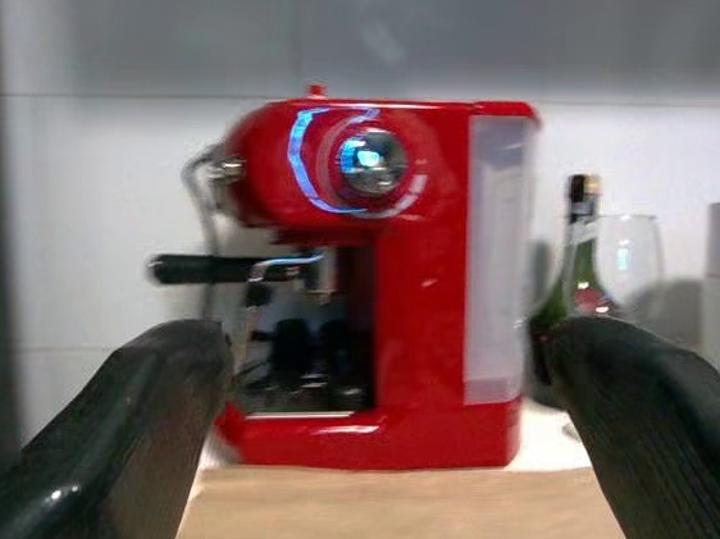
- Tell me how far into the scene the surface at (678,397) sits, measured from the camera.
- approximately 65mm
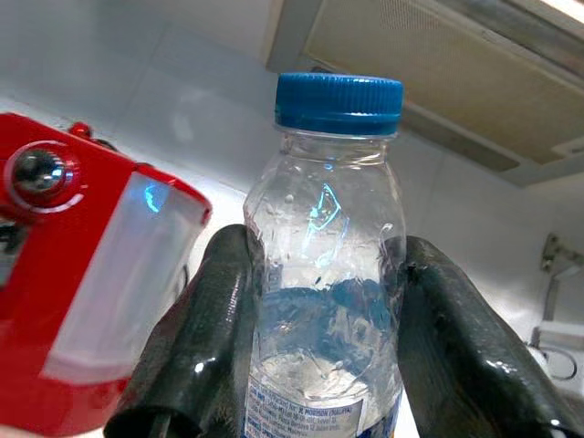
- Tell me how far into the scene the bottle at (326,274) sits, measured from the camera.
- approximately 85mm
